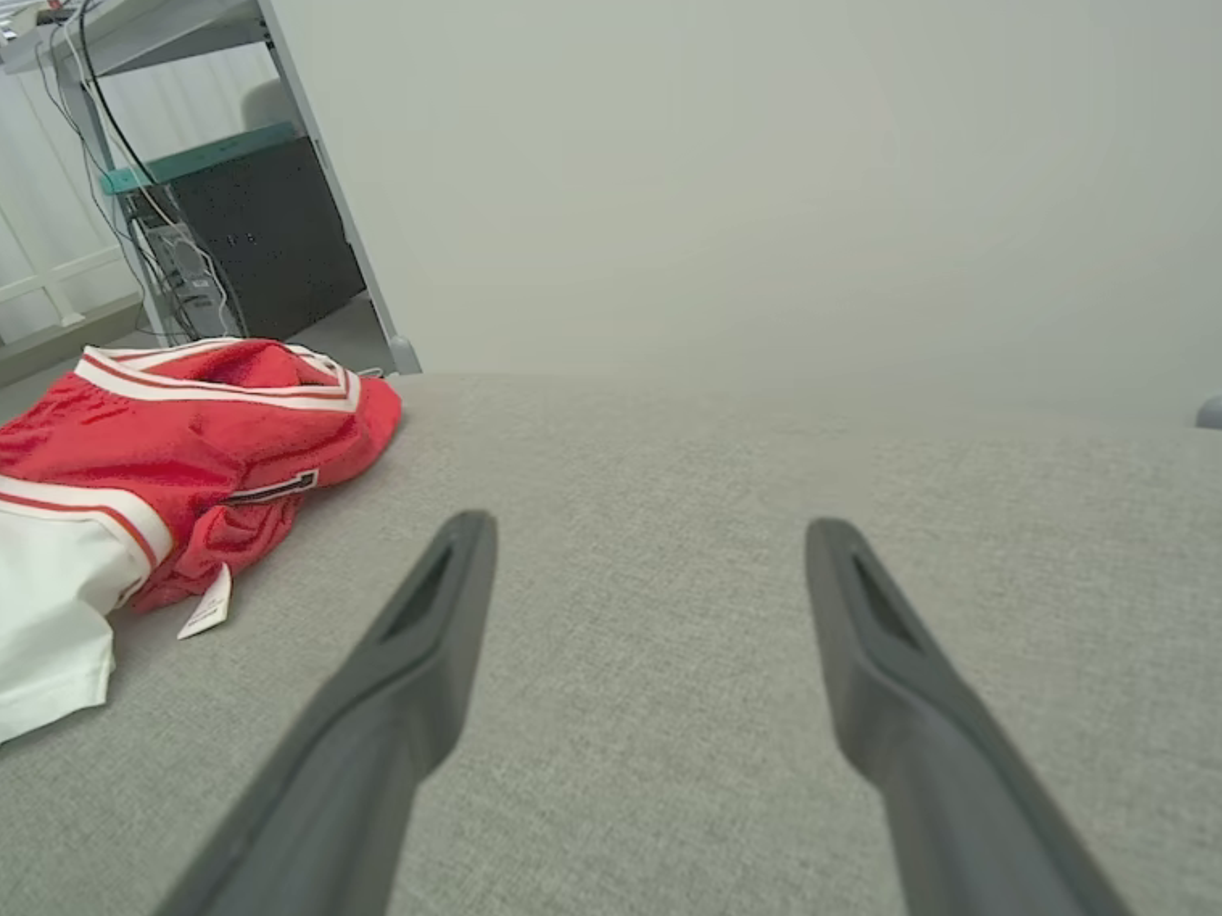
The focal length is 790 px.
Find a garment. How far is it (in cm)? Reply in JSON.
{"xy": [131, 490], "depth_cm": 33.1}
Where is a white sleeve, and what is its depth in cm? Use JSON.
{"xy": [39, 573], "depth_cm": 30.7}
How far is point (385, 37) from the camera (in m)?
0.85
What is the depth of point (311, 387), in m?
0.43
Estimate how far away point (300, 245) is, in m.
2.08
